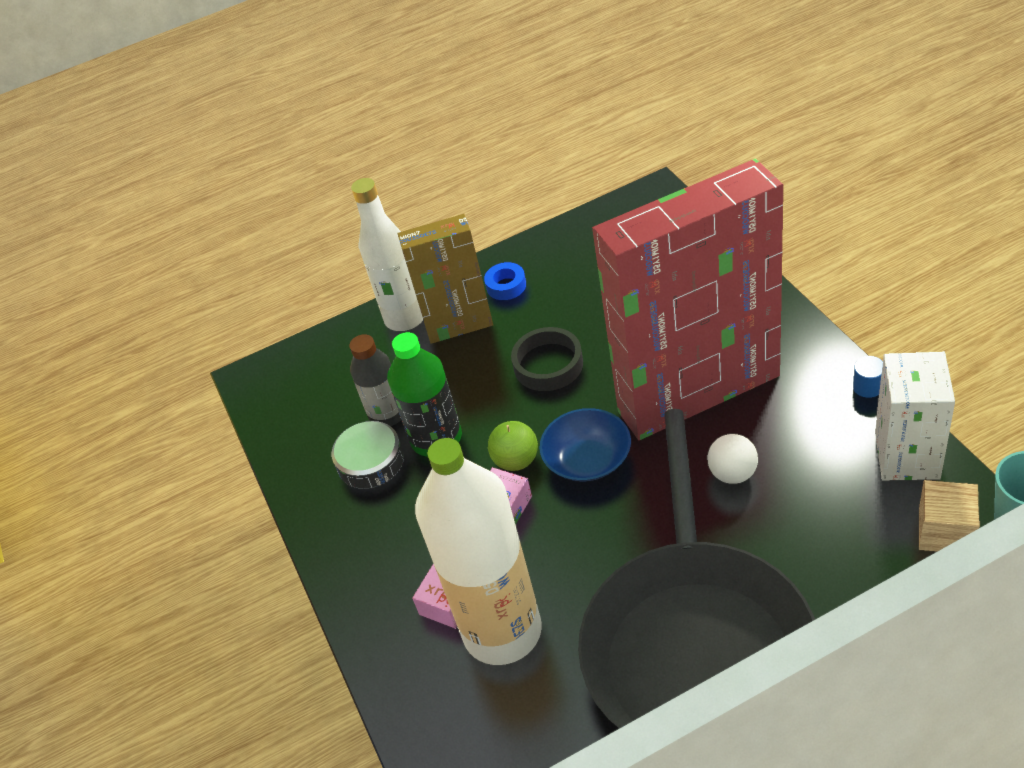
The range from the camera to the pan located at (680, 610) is 1.23 metres.
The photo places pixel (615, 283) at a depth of 1.22 metres.
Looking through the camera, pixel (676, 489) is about 1.27 metres away.
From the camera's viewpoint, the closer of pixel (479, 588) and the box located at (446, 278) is pixel (479, 588).
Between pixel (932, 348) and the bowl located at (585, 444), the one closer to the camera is the bowl located at (585, 444).
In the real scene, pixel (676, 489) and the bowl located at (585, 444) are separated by 0.16 metres, point to point.
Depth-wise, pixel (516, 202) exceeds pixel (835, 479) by 1.41 metres.
